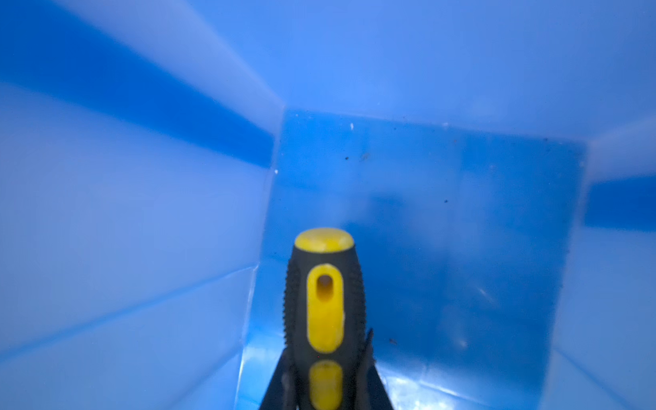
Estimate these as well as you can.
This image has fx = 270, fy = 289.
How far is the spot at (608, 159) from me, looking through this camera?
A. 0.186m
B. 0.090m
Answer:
B. 0.090m
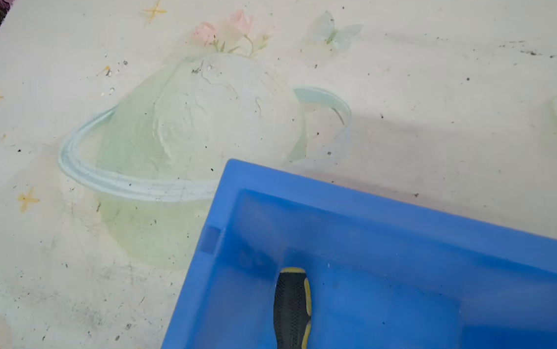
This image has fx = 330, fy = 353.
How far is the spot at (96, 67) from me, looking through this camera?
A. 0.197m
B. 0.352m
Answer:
B. 0.352m
